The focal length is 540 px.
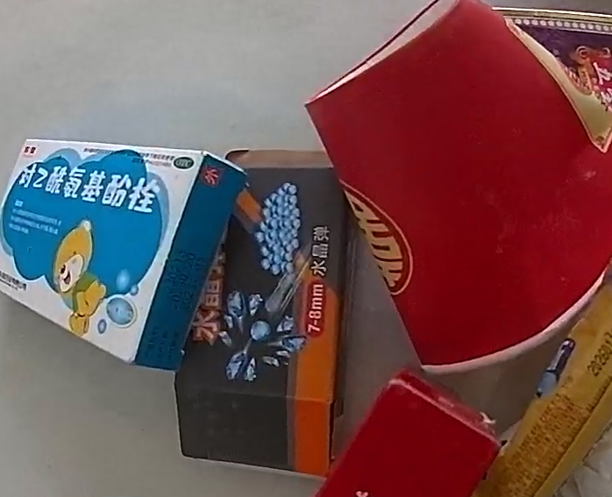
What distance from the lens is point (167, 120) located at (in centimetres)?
21.1

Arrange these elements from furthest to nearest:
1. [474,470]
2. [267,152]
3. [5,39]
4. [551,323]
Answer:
[5,39] > [267,152] > [551,323] > [474,470]

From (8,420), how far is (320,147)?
176 mm

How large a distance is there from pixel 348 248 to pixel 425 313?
34 mm

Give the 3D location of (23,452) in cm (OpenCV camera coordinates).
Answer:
(-12.7, 8.2, 20.1)

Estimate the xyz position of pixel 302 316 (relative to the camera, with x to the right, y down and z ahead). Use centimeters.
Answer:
(-0.1, 2.0, 15.6)

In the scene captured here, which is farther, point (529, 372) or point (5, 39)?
point (5, 39)

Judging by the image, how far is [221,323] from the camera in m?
0.16

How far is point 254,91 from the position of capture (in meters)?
0.20

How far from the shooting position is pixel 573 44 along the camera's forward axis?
16.3 centimetres

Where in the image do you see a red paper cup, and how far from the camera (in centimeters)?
[485,187], 12.5 centimeters

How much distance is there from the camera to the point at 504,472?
12.9 centimetres

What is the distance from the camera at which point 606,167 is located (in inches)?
5.42

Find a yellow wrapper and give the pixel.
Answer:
[581, 415]

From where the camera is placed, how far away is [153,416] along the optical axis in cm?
19.1

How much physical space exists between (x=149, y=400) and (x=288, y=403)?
0.221 ft

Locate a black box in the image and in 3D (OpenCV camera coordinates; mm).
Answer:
(274, 309), at (-9, 18, 159)

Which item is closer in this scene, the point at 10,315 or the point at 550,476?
the point at 550,476

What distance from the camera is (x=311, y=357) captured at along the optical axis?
0.504 ft

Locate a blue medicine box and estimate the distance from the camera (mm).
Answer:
(99, 248), 156 mm

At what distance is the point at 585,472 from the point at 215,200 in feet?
0.44
